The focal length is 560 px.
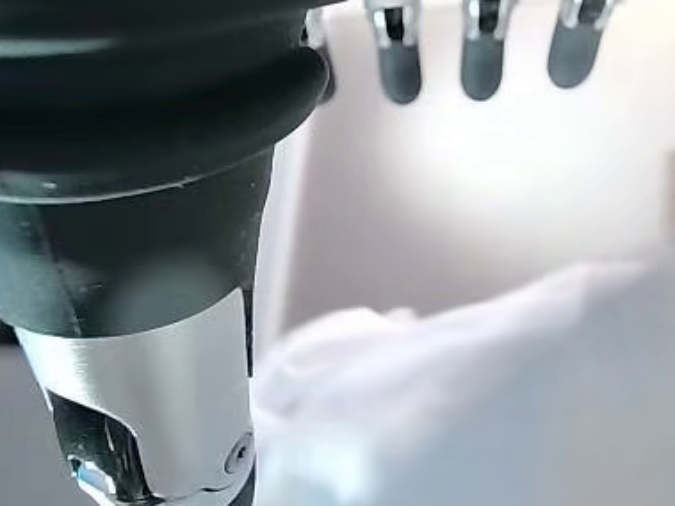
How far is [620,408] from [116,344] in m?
0.108

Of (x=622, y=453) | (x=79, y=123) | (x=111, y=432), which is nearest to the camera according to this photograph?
(x=79, y=123)

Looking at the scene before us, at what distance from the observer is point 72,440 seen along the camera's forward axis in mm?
88

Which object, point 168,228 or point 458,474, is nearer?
point 168,228

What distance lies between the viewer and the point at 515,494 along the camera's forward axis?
4.99 inches

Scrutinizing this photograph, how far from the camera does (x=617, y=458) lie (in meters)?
0.121

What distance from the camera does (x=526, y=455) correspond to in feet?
0.425

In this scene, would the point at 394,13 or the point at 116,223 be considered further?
the point at 394,13

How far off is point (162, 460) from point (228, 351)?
0.064 ft

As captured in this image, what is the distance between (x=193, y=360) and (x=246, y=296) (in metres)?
0.012

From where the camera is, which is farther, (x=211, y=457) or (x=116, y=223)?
(x=211, y=457)

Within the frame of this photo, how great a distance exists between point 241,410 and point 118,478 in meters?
0.019

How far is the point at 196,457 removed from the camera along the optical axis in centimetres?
9.1

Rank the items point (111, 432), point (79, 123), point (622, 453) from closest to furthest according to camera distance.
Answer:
point (79, 123), point (111, 432), point (622, 453)

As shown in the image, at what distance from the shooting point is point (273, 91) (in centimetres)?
6.3

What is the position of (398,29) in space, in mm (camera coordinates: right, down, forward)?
(18, -66, 163)

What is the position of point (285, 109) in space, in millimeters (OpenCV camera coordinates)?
(-6, -16, 64)

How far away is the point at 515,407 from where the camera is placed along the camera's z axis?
0.446ft

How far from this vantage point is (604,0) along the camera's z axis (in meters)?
0.136

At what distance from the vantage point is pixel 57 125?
0.055 metres

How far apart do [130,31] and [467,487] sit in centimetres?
12.1

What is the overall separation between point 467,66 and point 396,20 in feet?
0.099

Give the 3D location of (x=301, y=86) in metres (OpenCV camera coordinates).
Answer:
(-0.004, -0.020, 0.066)
